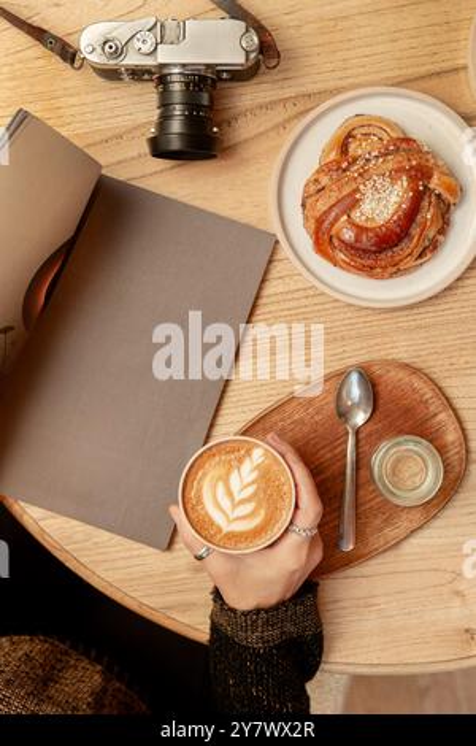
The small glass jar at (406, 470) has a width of 5.7cm.
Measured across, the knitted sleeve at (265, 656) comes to 9.9cm.
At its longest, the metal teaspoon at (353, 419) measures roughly 14.2cm.
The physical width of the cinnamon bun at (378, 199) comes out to 12.1cm.
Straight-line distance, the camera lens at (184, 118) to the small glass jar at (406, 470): 31.9cm.
